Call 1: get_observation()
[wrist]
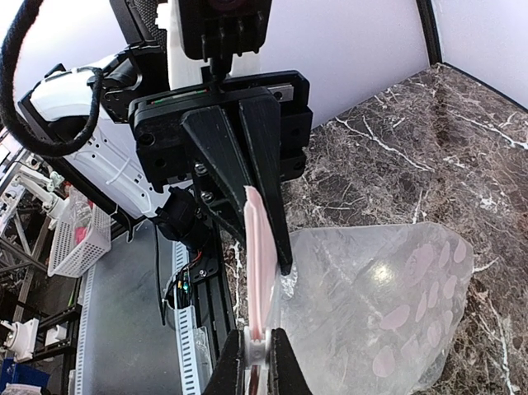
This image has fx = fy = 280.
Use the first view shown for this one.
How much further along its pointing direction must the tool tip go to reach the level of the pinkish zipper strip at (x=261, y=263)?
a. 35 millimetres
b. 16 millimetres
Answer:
b.
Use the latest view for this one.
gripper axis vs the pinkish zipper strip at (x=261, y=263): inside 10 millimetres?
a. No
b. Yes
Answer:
a.
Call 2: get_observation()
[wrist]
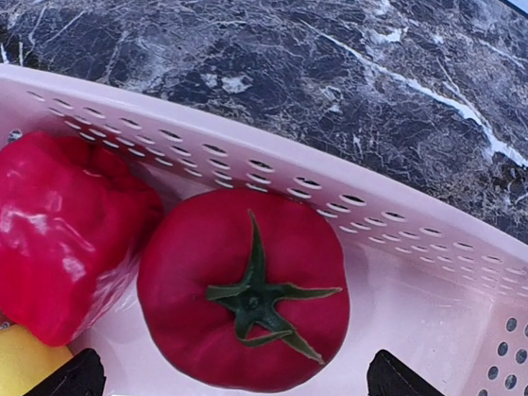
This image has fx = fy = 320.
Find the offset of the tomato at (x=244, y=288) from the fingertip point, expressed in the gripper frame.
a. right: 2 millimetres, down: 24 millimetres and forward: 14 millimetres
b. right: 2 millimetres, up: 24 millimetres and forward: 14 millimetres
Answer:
b.
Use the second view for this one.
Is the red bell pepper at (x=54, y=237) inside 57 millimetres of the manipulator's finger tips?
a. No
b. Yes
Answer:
a.
